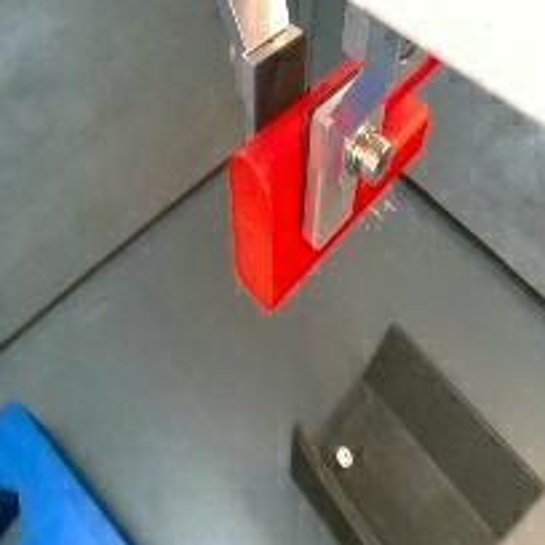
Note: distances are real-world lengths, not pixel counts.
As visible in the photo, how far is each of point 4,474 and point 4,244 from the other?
0.14 metres

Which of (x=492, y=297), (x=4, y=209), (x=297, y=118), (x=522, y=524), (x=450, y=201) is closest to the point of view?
(x=297, y=118)

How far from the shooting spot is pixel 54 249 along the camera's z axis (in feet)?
1.13

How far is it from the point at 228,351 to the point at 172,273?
0.08 meters

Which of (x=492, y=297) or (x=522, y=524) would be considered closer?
(x=522, y=524)

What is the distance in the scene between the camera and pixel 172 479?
0.29 meters

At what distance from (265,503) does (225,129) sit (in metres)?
0.26

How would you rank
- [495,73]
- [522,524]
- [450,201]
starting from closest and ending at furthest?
1. [495,73]
2. [522,524]
3. [450,201]

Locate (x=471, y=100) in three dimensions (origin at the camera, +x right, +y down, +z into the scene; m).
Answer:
(0.175, -0.114, 0.369)

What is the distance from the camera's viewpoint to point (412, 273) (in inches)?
14.34

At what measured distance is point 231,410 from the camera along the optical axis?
0.32m

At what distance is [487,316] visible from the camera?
0.35 m

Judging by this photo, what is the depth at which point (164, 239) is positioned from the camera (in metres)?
0.38

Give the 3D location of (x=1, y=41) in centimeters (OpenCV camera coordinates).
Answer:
(-20.6, -13.2, 31.5)

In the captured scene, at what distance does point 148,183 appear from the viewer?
37.8 centimetres

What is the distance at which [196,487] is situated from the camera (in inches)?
11.46

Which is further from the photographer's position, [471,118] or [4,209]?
[471,118]

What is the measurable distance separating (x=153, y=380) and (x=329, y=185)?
24.4cm

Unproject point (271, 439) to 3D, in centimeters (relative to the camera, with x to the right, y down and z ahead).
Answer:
(-0.1, 9.2, 30.5)

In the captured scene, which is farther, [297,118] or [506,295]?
[506,295]

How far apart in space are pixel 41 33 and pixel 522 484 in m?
0.42

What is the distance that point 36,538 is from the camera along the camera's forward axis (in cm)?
23.3

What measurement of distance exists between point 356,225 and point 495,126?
13.3 centimetres
